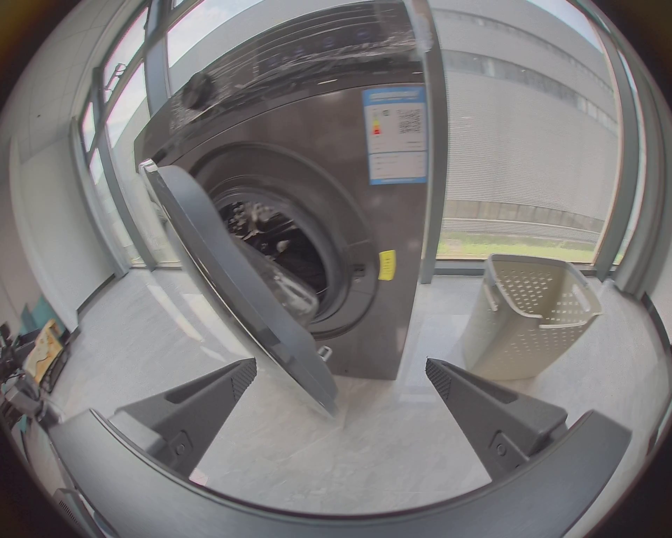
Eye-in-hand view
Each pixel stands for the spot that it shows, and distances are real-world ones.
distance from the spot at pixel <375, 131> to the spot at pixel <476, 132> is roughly 0.746 m
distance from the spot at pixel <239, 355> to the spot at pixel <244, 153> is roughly 0.788 m
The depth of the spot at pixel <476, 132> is 0.514 m.
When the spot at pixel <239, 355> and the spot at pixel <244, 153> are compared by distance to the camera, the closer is the spot at pixel <244, 153>.
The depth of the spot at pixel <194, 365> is 0.658 m.
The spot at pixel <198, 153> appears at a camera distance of 0.220 m.
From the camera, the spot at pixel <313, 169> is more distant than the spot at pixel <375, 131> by 0.044 m.
